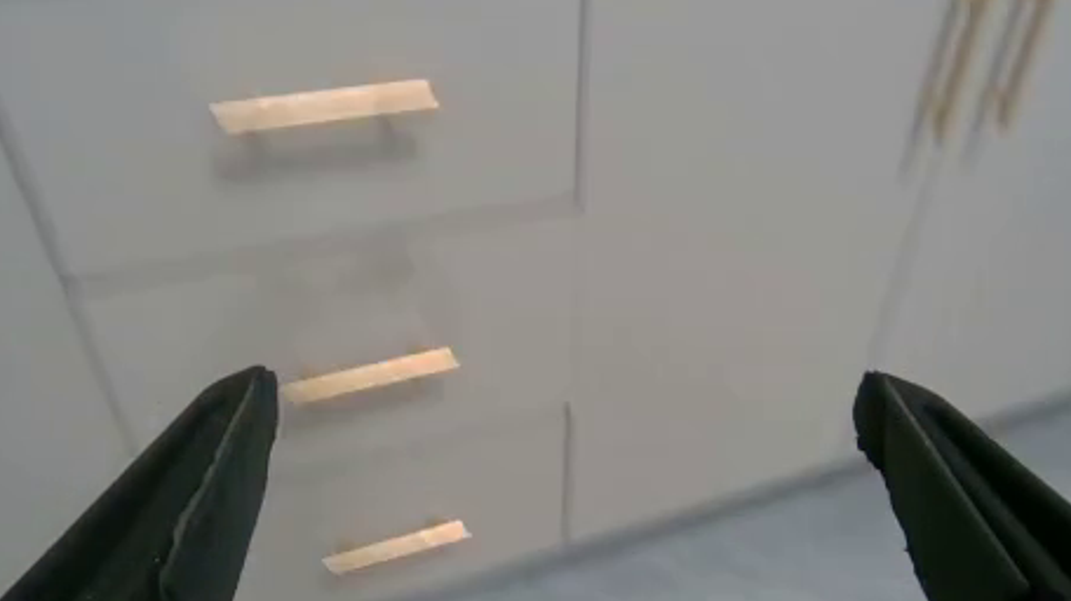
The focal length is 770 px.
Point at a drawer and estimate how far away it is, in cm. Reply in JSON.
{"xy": [109, 62], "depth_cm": 46.8}
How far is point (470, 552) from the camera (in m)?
0.849
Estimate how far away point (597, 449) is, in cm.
83.3
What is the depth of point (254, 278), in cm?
57.8
